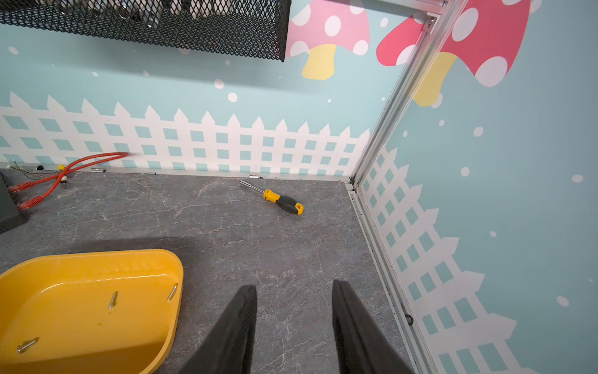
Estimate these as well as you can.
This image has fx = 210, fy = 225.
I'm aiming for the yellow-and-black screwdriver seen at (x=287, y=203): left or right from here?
Left.

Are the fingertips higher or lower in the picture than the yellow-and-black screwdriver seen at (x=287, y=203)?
Lower.

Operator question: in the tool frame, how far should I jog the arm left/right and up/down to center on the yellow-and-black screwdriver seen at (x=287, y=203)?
2.2 cm left and 19.6 cm down.

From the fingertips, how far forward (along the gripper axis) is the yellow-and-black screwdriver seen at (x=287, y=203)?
About 38.9 cm.

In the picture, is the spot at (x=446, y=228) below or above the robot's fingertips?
Above.

